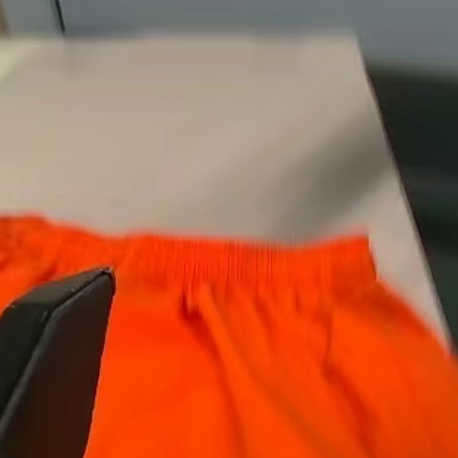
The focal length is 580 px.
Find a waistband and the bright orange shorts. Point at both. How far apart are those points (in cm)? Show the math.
Waistband: at (338, 264), depth ≈ 30.9 cm
Bright orange shorts: at (288, 432), depth ≈ 21.3 cm
Gap in the image plane ≈ 7.0 cm
Depth gap = 30.9 − 21.3 = 9.6 cm
Straight-line distance = √(gap in the image plane² + depth gap²) = √(7.0² + 9.6²) = 11.9 cm
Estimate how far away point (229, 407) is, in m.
0.24
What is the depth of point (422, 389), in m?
0.23
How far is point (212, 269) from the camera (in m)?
0.32
